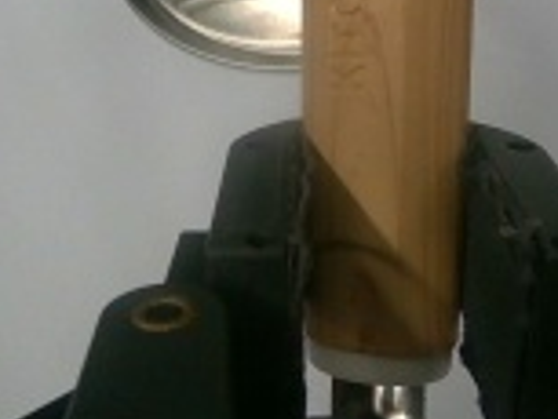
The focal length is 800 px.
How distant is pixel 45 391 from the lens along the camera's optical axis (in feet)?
0.76

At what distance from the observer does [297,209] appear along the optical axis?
0.286 feet

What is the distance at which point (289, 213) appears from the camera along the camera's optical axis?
0.09 m

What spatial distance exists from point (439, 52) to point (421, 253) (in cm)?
2.5

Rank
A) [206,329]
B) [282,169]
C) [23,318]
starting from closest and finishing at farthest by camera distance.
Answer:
1. [206,329]
2. [282,169]
3. [23,318]

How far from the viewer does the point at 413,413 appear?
0.10m

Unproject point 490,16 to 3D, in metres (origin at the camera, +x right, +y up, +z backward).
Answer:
(0.067, 0.062, -0.247)

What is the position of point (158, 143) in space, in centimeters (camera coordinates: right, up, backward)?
(-3.8, 2.1, -25.3)

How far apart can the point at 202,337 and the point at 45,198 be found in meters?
0.20

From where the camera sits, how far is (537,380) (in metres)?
0.08

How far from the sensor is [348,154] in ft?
0.32

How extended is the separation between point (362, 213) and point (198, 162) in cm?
15.5

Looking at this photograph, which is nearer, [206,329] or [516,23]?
[206,329]

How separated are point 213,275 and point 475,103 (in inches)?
6.96

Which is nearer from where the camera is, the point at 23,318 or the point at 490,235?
the point at 490,235

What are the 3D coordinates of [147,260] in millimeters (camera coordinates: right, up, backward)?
(-39, -15, -239)

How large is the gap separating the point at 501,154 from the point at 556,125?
0.14 metres

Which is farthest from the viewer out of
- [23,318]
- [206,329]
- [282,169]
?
[23,318]

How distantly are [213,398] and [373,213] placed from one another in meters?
0.04

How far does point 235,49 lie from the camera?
0.846ft

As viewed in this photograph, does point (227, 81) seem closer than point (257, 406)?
No

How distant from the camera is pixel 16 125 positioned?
26.5cm

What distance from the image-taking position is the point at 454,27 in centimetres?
9.7
